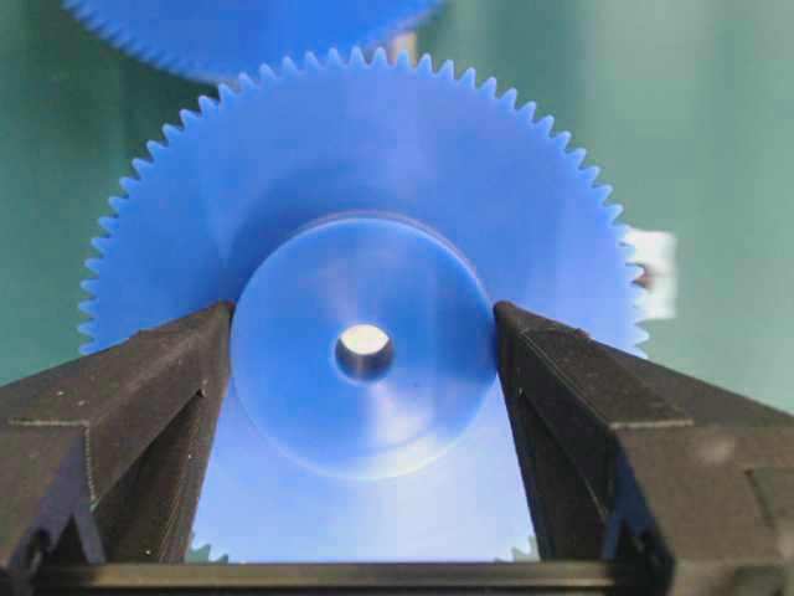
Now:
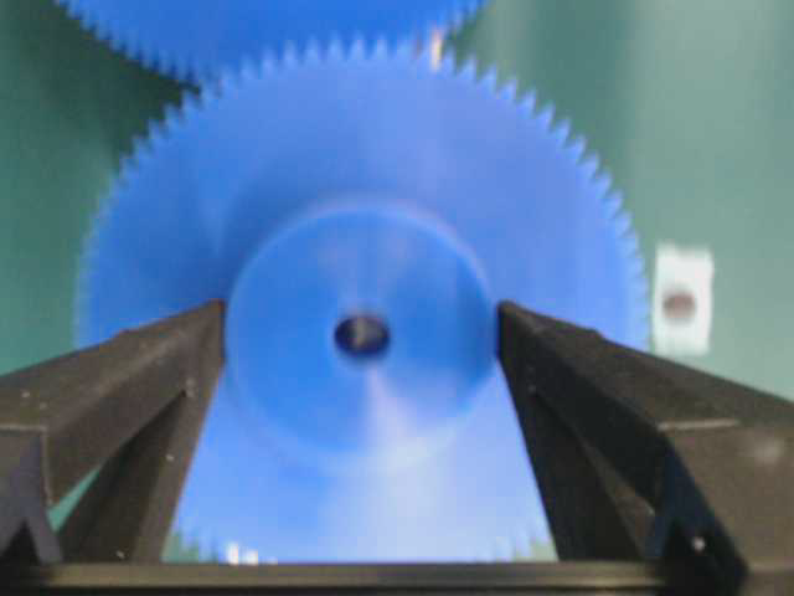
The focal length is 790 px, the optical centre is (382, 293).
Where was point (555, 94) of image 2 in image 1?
[520, 90]
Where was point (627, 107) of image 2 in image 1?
[587, 99]
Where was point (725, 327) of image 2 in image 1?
[690, 299]
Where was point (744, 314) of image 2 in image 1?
[708, 286]
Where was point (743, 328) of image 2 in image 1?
[708, 299]
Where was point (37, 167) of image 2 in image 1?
[46, 174]
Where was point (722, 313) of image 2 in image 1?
[687, 286]
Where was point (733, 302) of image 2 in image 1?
[697, 275]
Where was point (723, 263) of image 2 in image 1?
[685, 239]
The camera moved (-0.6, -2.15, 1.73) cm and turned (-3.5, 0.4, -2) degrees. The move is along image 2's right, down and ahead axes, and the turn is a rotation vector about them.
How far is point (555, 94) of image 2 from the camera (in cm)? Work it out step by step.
Match in image 1: (520, 90)
Lens distortion: small
Corrected for the turn = (520, 90) rotated by (3.5, -0.4, 2) degrees = (525, 43)
Disparity in y = 43 − 94 = -51 px
Pixels from centre = 43 − 293 = -250 px
Depth = (focal length × move down − pixels from centre × move ahead) ÷ disparity = (790 × (-2.15) − (-250) × 1.73) ÷ (-51) = (-1698.5 − (-432.5)) ÷ (-51) = -1266 ÷ (-51) = 24.8 cm
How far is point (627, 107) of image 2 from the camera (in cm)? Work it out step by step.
Match in image 1: (587, 99)
Lens distortion: small
Corrected for the turn = (587, 99) rotated by (3.5, -0.4, 2) degrees = (592, 55)
Disparity in y = 55 − 107 = -52 px
Pixels from centre = 55 − 293 = -238 px
Depth = (focal length × move down − pixels from centre × move ahead) ÷ disparity = (790 × (-2.15) − (-238) × 1.73) ÷ (-52) = (-1698.5 − (-411.74)) ÷ (-52) = -1286.76 ÷ (-52) = 24.7 cm
